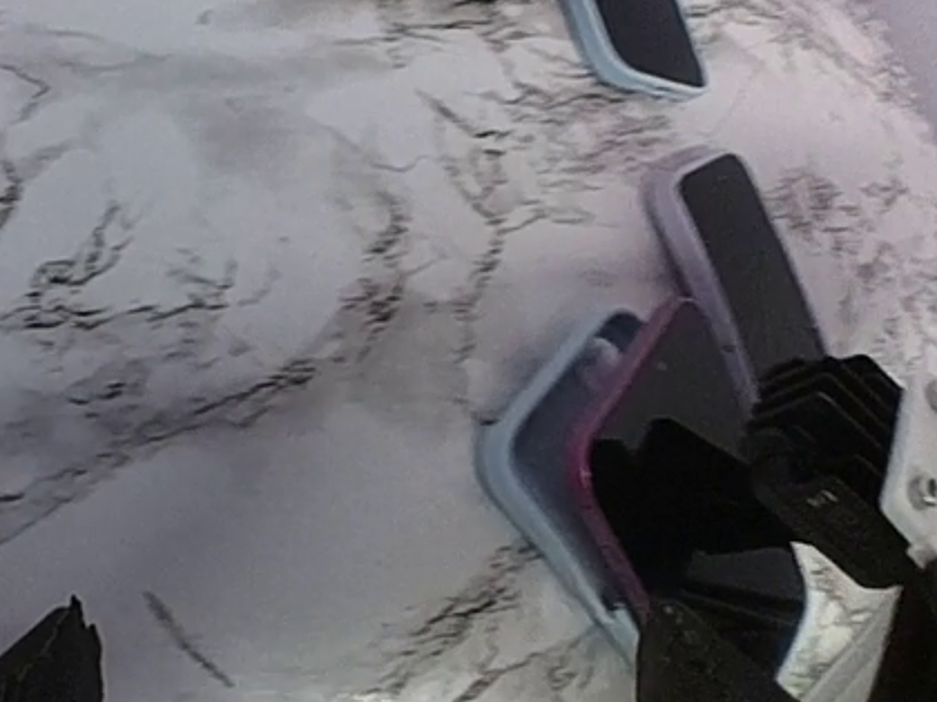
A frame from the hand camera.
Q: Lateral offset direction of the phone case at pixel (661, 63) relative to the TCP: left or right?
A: right
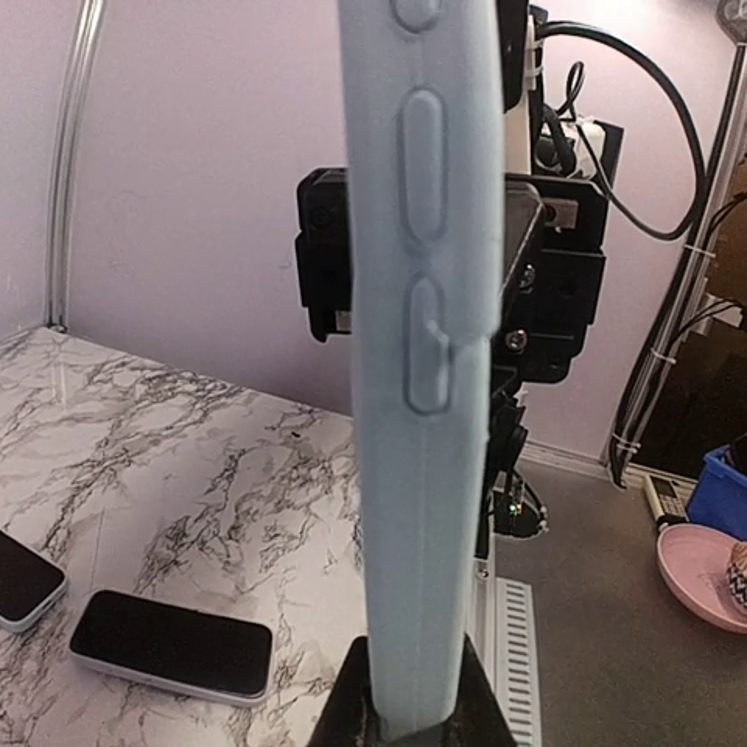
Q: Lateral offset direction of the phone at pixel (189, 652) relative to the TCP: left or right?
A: left
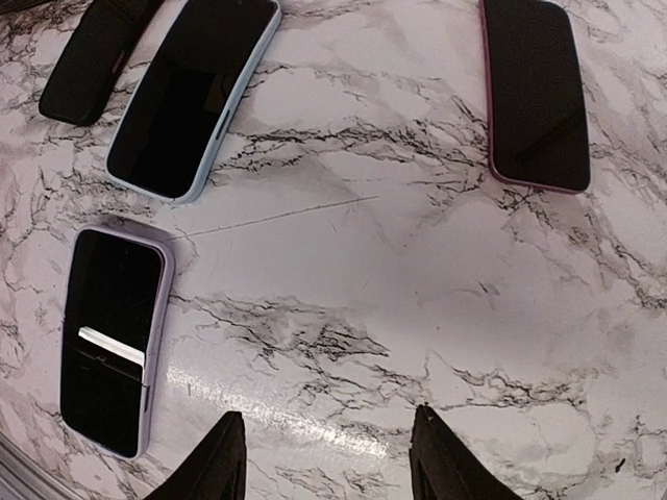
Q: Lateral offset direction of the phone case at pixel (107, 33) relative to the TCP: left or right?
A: left
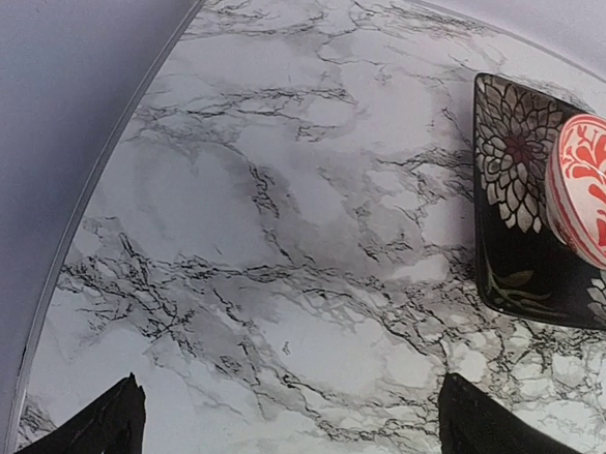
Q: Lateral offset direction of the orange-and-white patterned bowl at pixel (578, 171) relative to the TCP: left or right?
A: right
